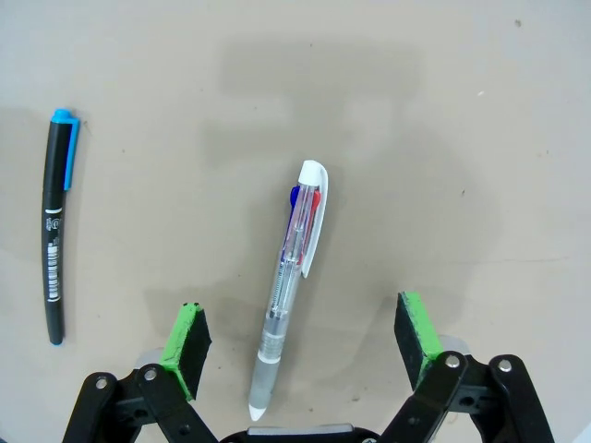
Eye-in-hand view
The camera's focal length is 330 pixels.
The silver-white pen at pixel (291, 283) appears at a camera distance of 5.5 inches.
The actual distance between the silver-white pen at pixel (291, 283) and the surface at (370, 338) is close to 2.0 inches.
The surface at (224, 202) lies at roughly 5.2 inches from the camera.
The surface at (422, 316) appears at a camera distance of 4.5 inches.
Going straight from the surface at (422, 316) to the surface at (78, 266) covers 6.2 inches.
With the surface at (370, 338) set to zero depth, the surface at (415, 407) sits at -3.1 inches.
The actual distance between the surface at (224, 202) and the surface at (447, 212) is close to 3.7 inches.
